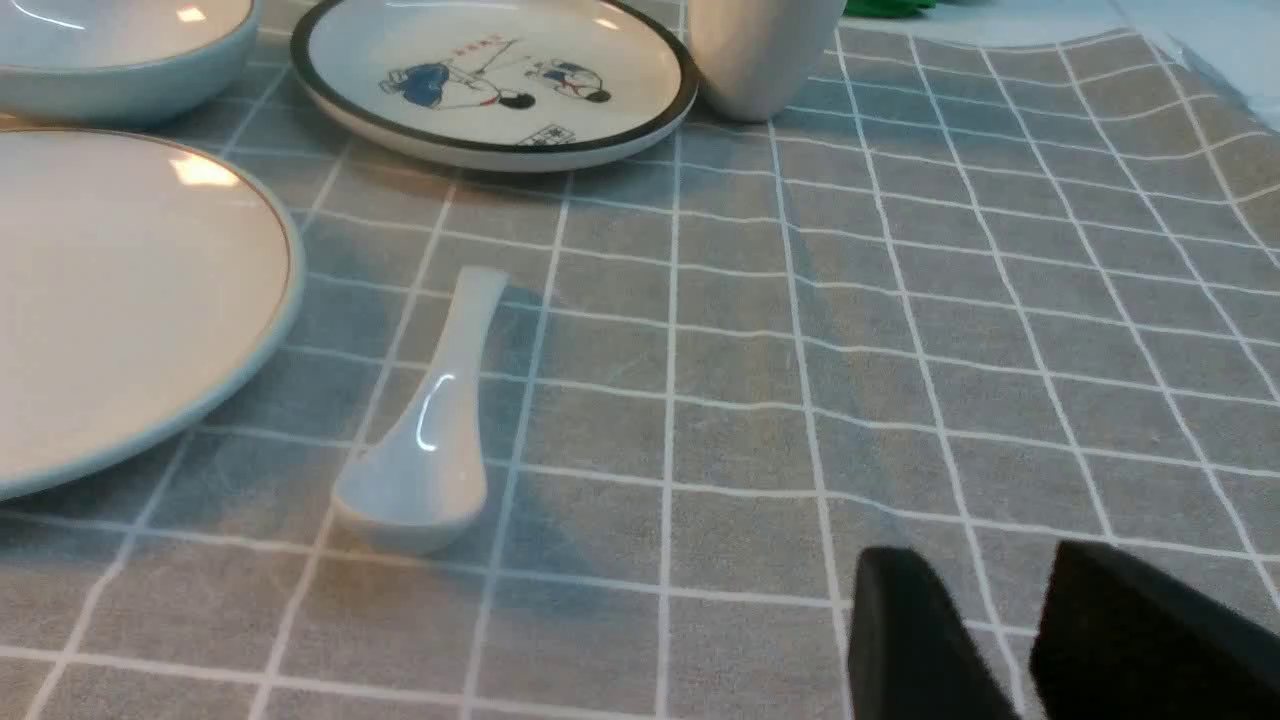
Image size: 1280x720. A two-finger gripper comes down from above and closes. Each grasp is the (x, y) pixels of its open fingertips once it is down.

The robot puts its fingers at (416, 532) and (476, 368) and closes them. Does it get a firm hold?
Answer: No

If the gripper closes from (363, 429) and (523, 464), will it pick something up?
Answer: Yes

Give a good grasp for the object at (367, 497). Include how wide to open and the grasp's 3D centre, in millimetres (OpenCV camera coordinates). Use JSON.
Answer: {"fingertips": [[386, 390], [517, 416]], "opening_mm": 43, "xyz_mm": [-67, 9, 295]}

